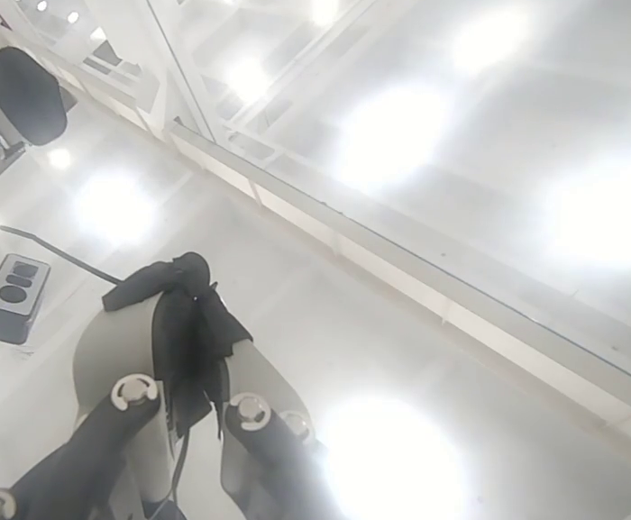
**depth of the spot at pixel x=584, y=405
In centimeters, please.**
It's about 331.5 centimeters away.

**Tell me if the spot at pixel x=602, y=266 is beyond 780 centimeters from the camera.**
no

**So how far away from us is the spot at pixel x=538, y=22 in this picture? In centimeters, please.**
Approximately 415.4 centimeters.

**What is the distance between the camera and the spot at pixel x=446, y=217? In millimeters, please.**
Maybe 3805 millimeters.

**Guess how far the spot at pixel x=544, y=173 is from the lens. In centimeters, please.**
Close to 368.6 centimeters.

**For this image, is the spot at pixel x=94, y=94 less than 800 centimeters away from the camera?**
yes

